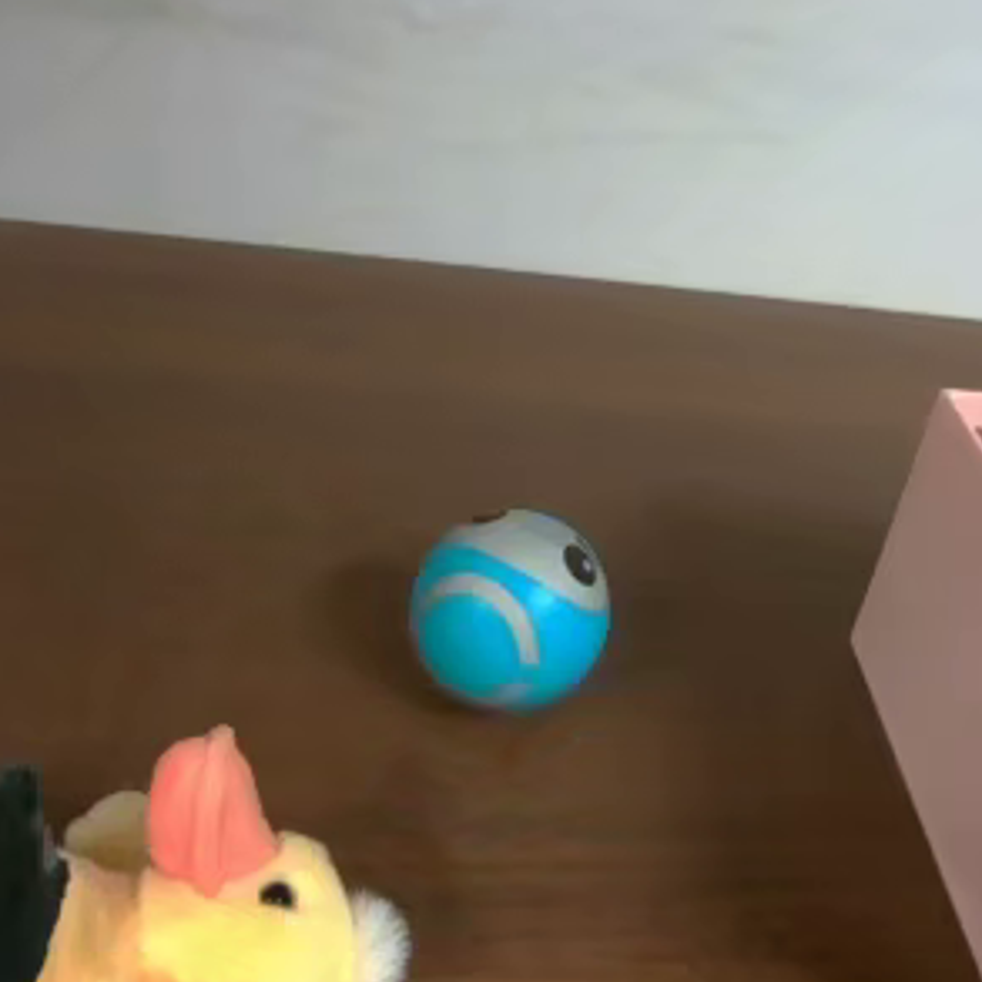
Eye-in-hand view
the blue-striped ball width, estimated (centimeters): 5.5
